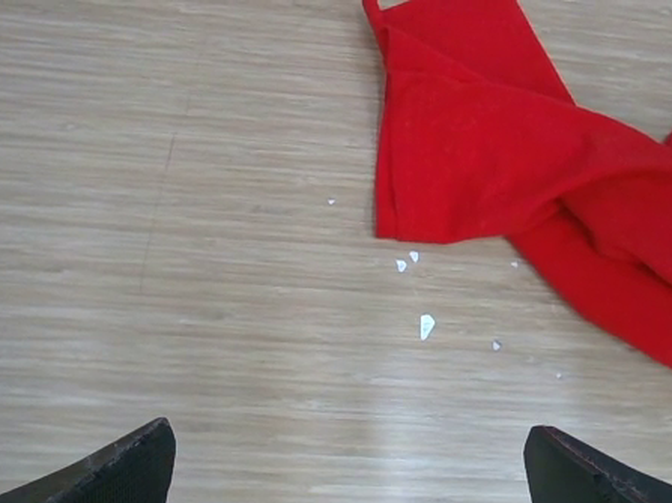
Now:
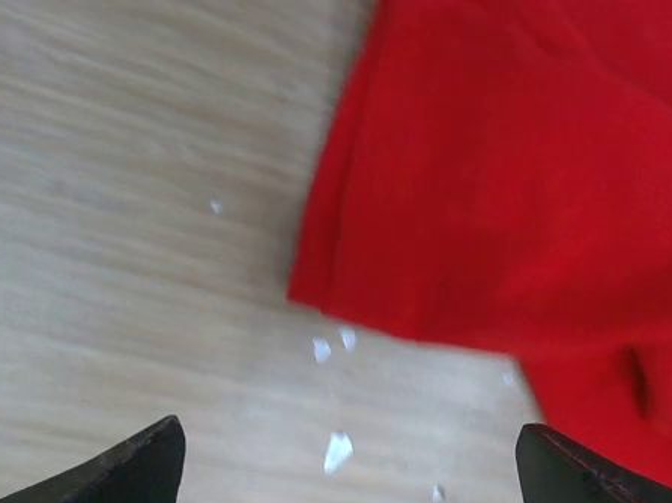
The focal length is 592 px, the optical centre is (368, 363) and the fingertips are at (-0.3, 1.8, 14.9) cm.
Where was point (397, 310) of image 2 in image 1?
[435, 228]
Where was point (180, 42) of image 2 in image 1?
[302, 134]
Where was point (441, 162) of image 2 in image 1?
[434, 150]
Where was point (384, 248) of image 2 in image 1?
[419, 198]
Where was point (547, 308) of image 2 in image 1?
[511, 197]
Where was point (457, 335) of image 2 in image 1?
[469, 231]
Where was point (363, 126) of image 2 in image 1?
[392, 145]
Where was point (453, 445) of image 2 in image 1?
[496, 311]
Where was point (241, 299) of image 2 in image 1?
[353, 245]
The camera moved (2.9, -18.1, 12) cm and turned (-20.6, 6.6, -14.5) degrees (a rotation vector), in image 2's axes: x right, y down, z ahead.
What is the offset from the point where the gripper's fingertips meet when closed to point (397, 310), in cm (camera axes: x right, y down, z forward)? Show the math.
Same point in image 1: (435, 228)
Lens distortion: small
With the camera's turn undone = (435, 228) rotated by (20.6, -6.6, 14.5) degrees = (438, -6)
Disparity in y = -6 - 310 = -316 px
Pixels from centre = -6 - 363 = -369 px
Depth = (focal length * move down - pixels from centre * move ahead) / disparity = (592 * (-18.1) - (-369) * 12) / (-316) = (-10715.2 - (-4428)) / (-316) = -6287.2 / (-316) = 19.9 cm
Right of the camera = (x - centre x) * depth / focal length = (397 - 368) * 19.9 / 592 = 1.0 cm
Down from the camera = (y - centre y) * depth / focal length = (310 - 363) * 19.9 / 592 = -1.8 cm
Offset = (right, down, depth) - fingertips = (1.0, -1.8, 19.9) - (-0.3, 1.8, 14.9) = (1.3, -3.6, 5.0) cm
Between the fingers? no
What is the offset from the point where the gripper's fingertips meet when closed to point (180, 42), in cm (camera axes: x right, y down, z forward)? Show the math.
Same point in image 1: (302, 134)
Lens distortion: small
With the camera's turn undone = (302, 134) rotated by (20.6, -6.6, 14.5) degrees = (314, -193)
Disparity in y = -193 - 42 = -235 px
Pixels from centre = -193 - 363 = -556 px
Depth = (focal length * move down - pixels from centre * move ahead) / disparity = (592 * (-18.1) - (-556) * 12) / (-235) = (-10715.2 - (-6672)) / (-235) = -4043.2 / (-235) = 17.2 cm
Right of the camera = (x - centre x) * depth / focal length = (180 - 368) * 17.2 / 592 = -5.5 cm
Down from the camera = (y - centre y) * depth / focal length = (42 - 363) * 17.2 / 592 = -9.3 cm
Offset = (right, down, depth) - fingertips = (-5.5, -9.3, 17.2) - (-0.3, 1.8, 14.9) = (-5.2, -11.1, 2.3) cm
Between the fingers? no
